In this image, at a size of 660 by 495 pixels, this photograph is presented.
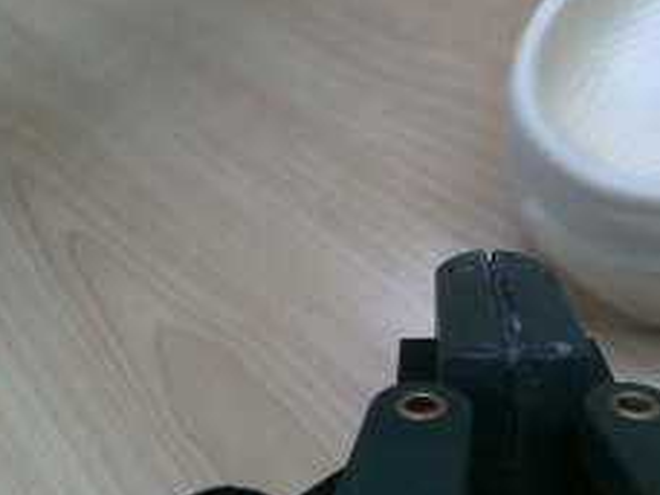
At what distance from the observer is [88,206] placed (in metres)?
0.233

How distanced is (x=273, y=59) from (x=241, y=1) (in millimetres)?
45

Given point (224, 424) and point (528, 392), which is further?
point (224, 424)

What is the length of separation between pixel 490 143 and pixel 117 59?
16.7cm

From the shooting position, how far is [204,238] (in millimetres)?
206

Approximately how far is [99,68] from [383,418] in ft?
0.813

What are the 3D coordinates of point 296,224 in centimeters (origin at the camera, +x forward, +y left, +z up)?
(19.6, 0.9, 0.7)

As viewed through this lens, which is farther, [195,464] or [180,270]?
[180,270]

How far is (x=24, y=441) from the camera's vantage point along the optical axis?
0.188 metres

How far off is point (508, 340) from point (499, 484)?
0.019 metres

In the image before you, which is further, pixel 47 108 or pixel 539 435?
pixel 47 108

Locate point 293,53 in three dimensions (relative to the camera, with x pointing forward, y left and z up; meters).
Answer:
(0.242, 0.012, 0.072)

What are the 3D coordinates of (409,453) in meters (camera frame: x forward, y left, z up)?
(0.063, -0.008, -0.021)

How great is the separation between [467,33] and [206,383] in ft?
0.469

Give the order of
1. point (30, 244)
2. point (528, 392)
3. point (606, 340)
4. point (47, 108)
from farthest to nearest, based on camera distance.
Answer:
1. point (47, 108)
2. point (30, 244)
3. point (606, 340)
4. point (528, 392)

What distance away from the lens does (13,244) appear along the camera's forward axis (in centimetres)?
23.5

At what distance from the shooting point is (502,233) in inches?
6.63

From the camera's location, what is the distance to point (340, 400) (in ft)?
0.522

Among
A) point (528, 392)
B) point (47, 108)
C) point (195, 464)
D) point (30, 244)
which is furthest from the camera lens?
point (47, 108)

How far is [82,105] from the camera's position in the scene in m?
0.267

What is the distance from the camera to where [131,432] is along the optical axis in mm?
176

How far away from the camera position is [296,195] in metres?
0.202

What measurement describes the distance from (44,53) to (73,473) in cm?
19.6
